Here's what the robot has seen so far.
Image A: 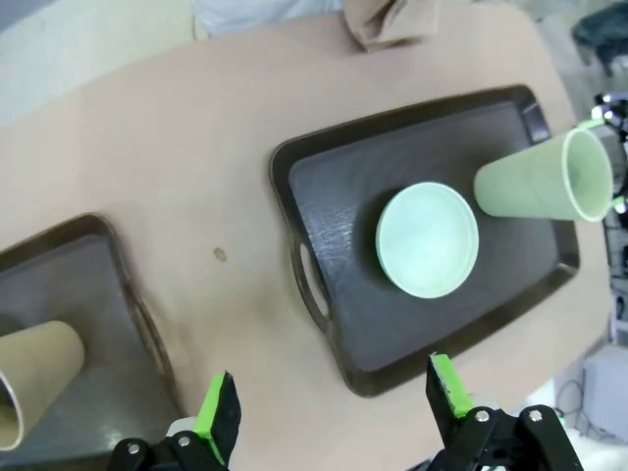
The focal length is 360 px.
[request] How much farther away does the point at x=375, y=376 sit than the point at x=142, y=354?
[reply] 5.4 centimeters.
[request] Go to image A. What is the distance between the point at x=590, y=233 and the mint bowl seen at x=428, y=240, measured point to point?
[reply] 35.9 centimeters.
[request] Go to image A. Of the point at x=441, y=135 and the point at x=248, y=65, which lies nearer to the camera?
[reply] The point at x=248, y=65.
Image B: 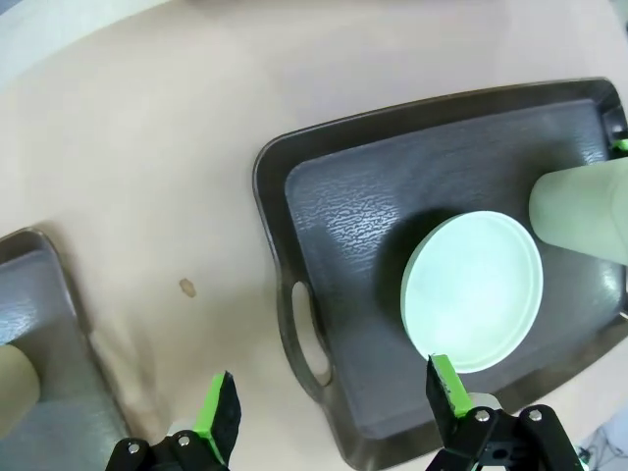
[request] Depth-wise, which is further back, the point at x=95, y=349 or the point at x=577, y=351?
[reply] The point at x=577, y=351.
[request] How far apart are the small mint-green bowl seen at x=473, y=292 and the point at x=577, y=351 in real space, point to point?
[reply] 19.1 centimeters.
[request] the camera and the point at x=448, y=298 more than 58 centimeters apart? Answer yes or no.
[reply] No.
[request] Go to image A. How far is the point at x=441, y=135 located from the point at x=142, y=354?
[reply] 44.2 centimeters.
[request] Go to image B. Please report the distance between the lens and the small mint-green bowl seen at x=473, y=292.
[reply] 25.2 centimeters.
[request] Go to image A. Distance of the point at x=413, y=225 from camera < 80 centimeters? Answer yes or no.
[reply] Yes.
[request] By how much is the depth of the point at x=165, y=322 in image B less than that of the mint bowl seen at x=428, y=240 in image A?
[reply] 13.6 centimeters.
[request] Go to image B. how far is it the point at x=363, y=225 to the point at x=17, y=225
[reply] 27.8 centimeters.
